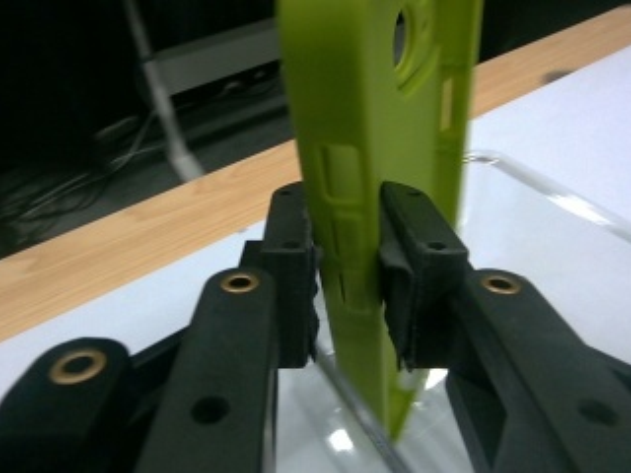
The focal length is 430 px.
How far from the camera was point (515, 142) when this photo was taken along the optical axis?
296 mm

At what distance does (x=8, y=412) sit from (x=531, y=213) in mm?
250

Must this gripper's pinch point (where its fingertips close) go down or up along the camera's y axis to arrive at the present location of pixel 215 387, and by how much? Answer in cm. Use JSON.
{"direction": "down", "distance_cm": 1.8}

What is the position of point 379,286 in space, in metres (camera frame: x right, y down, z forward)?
(0.015, 0.012, 0.099)

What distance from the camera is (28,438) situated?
0.051m

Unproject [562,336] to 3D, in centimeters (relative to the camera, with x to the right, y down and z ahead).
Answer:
(3.7, 1.5, 6.3)

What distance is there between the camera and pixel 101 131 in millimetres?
1580

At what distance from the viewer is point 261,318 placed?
6.8 cm

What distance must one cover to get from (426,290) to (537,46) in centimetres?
49.4

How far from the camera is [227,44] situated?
4.877 ft

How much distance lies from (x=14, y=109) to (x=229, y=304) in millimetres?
1519

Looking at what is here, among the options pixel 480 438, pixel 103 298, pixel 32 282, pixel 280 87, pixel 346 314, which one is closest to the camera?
pixel 480 438

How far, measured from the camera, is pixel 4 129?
130.4 centimetres

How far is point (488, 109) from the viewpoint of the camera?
0.369 metres

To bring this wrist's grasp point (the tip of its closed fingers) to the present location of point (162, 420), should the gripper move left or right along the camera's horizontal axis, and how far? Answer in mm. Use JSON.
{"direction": "left", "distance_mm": 28}

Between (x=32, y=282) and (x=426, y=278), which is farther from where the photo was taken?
(x=32, y=282)

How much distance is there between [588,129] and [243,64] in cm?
144.6

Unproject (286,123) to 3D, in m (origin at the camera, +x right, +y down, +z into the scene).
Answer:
(-0.110, -0.439, 1.657)

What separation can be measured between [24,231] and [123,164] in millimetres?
406

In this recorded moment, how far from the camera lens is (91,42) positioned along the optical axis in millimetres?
1299

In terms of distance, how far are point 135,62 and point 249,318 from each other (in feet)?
4.885

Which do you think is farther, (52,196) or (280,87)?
(280,87)

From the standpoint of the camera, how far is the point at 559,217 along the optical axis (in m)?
0.237

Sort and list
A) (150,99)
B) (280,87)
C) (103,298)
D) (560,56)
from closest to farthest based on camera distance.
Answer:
(103,298)
(560,56)
(150,99)
(280,87)

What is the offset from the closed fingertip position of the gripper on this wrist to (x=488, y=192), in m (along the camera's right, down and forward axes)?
(0.095, -0.029, 0.147)

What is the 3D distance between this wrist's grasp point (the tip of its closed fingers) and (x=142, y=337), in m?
0.139

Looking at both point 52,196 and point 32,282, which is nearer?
point 32,282
